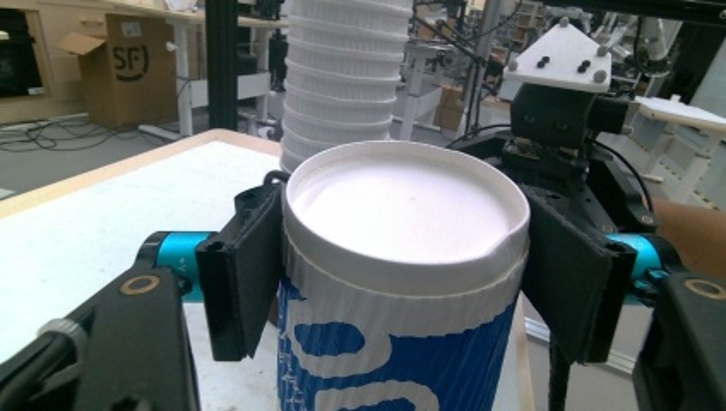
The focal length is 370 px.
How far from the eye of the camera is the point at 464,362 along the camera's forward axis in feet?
0.268

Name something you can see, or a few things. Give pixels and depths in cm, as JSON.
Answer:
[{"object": "blue-and-white paper cup", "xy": [403, 283], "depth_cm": 7.4}]

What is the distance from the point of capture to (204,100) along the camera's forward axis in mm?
2170

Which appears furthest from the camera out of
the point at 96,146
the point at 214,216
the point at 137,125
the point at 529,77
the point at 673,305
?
the point at 137,125

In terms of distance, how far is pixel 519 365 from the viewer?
0.304 meters

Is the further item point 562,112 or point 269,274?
point 562,112

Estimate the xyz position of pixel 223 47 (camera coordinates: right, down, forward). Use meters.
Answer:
(-0.490, -0.555, 1.298)

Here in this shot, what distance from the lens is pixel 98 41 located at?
6.674 ft

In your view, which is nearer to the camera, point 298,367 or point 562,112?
point 298,367

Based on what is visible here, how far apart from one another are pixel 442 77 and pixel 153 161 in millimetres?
3166

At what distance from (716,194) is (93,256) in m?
3.996

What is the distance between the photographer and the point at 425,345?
0.078 meters

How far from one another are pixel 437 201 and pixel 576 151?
159 millimetres

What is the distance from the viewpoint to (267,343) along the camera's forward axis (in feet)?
0.936

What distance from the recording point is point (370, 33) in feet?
0.700

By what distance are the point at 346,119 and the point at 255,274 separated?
17.2 cm

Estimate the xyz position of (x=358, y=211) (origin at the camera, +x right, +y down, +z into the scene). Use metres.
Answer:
(-0.001, 0.002, 0.092)

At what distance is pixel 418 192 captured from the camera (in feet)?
0.333
